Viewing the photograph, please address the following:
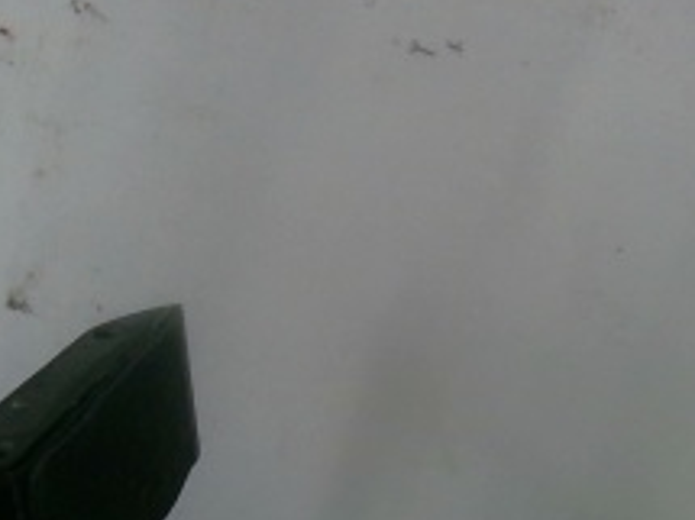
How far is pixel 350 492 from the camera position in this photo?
219mm

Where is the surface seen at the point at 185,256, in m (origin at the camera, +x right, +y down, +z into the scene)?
(-0.048, -0.001, 0.217)

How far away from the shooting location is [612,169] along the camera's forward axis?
202mm

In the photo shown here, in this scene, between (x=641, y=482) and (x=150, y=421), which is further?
(x=641, y=482)

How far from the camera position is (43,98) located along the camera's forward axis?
216mm

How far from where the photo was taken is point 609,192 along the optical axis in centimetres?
20.3

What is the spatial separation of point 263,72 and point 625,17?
106 mm

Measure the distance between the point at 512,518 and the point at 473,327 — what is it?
6.3cm

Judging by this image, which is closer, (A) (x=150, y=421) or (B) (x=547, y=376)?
(A) (x=150, y=421)

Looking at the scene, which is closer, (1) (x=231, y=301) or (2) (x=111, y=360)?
(2) (x=111, y=360)

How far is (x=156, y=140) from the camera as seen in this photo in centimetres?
21.4

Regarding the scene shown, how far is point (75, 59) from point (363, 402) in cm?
13.2

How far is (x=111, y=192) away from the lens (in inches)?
8.53

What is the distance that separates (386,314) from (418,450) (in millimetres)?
44

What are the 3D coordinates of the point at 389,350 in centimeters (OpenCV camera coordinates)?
(1.3, 2.8, 21.4)

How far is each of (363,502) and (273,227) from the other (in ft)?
0.298

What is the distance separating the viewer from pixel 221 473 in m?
0.223

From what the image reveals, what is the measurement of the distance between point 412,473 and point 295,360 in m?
0.051

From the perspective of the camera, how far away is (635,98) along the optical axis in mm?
200

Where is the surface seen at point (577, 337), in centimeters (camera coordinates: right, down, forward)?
(7.0, 2.4, 20.8)

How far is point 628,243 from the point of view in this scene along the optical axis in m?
0.204
